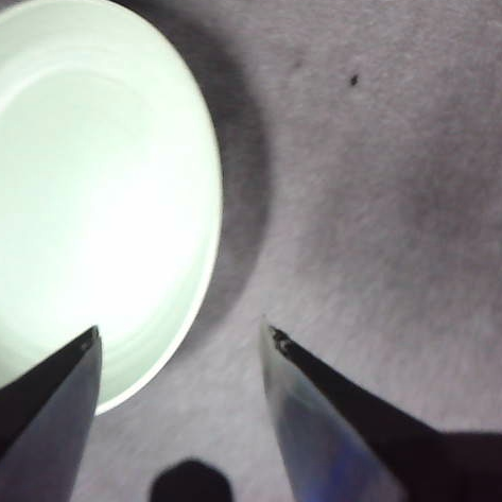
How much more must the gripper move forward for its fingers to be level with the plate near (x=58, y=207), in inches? approx. 5.4 inches
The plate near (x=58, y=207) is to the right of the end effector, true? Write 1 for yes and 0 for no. 0
